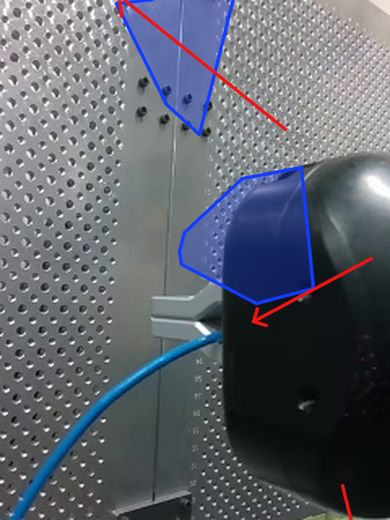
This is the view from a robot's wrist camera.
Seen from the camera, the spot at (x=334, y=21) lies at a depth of 74.3 centimetres.
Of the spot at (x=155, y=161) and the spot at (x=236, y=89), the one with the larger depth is the spot at (x=236, y=89).
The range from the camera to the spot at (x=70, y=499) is 46.5 centimetres.
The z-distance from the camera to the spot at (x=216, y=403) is 58.9 centimetres.
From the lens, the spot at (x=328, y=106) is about 73.5 centimetres away.
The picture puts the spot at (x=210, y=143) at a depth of 58.5 centimetres.
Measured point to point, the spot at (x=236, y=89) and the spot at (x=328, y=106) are 19.0 centimetres apart.
